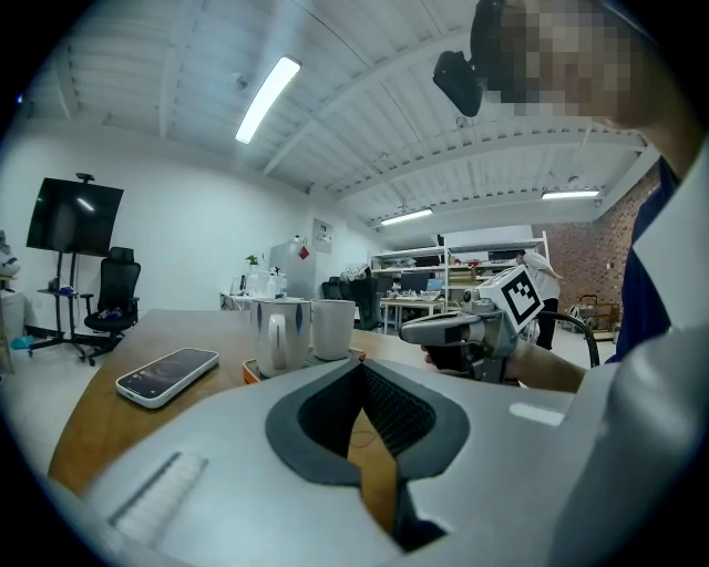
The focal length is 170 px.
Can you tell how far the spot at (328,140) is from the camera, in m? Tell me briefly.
Along the camera's viewing axis, the spot at (328,140) is 1.943 metres out.
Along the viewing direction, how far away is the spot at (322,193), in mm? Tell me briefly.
From the lens, the spot at (322,193) is about 3190 millimetres away.
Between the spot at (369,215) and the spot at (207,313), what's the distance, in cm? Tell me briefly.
Measured in 3D, the distance from the spot at (369,215) to the spot at (207,313) is 429.8 centimetres.
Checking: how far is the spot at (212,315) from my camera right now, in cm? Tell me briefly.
Along the camera's viewing axis, the spot at (212,315) is 52.9 centimetres out.
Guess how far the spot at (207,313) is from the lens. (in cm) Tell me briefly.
Relative to the camera, the spot at (207,313) sits at a depth of 54.2 centimetres.
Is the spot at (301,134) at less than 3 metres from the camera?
Yes.
